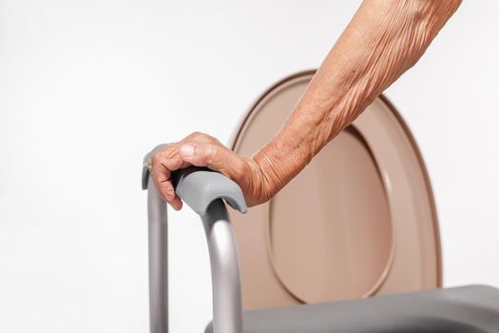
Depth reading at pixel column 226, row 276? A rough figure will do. 78 centimetres.
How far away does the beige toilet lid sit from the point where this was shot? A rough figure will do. 165 centimetres.
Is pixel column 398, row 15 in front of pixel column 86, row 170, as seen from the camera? Yes.
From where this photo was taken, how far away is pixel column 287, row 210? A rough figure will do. 155 centimetres.
